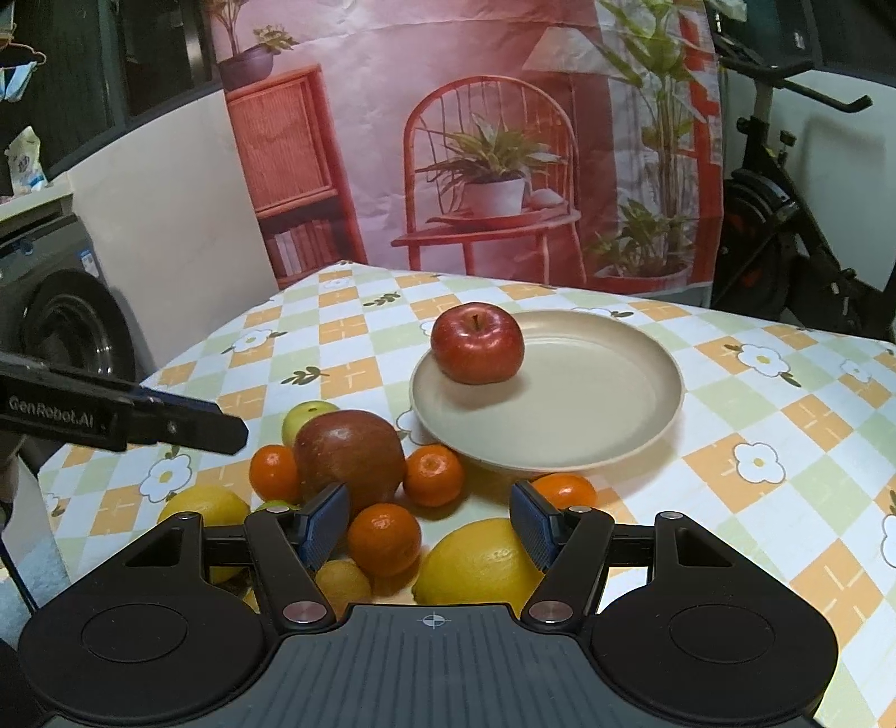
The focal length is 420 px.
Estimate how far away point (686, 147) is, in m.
0.830
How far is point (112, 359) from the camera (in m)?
1.015
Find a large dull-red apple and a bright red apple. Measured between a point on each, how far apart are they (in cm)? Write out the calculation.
Large dull-red apple: at (350, 448), depth ≈ 20.9 cm
Bright red apple: at (477, 343), depth ≈ 29.4 cm
Gap in the image plane ≈ 9.7 cm
Depth gap = 29.4 − 20.9 = 8.5 cm
Distance = √(gap in the image plane² + depth gap²) = √(9.7² + 8.5²) = 12.9 cm
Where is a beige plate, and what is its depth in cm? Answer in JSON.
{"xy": [605, 392], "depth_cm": 29.4}
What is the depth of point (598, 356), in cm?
33.0
